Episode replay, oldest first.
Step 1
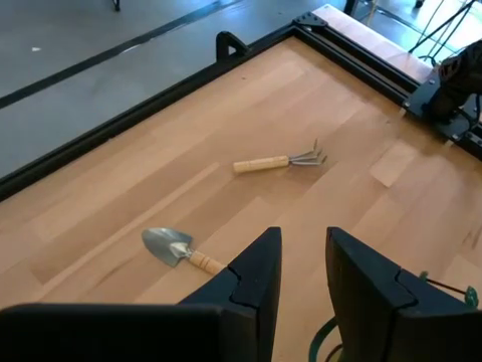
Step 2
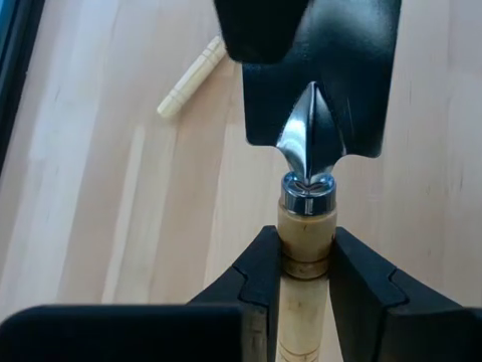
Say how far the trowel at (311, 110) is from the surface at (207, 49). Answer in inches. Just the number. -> 10.5
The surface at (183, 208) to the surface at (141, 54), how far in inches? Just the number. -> 6.8
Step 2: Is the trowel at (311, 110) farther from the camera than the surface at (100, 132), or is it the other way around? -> surface at (100, 132)
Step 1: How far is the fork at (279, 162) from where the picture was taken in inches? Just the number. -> 21.1
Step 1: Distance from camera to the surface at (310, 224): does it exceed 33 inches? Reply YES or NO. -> NO
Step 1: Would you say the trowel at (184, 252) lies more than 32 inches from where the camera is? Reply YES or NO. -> NO
